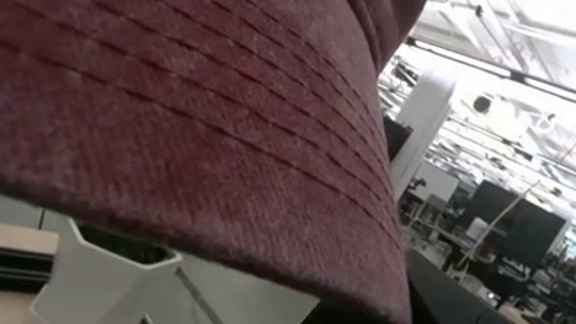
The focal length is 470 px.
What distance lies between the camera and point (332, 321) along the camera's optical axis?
0.07m

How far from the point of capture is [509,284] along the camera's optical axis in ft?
10.31

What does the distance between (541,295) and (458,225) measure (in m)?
0.77

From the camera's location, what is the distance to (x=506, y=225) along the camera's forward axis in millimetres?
3305

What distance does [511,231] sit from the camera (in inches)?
128.96

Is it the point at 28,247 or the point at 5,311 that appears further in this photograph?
the point at 28,247

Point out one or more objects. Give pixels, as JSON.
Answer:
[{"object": "stitched maroon brim", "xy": [152, 80]}]

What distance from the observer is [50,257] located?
0.72 meters

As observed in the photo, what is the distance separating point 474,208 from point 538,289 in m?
0.75

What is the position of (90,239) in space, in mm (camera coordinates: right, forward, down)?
(-230, 580, 91)

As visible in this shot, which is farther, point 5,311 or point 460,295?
point 5,311

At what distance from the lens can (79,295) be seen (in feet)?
1.83

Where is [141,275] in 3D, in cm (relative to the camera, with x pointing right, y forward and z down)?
(-16.5, 55.6, 13.0)

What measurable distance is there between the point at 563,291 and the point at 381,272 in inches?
140.99

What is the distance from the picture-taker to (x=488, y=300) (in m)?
3.22

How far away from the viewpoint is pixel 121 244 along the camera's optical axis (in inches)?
22.91
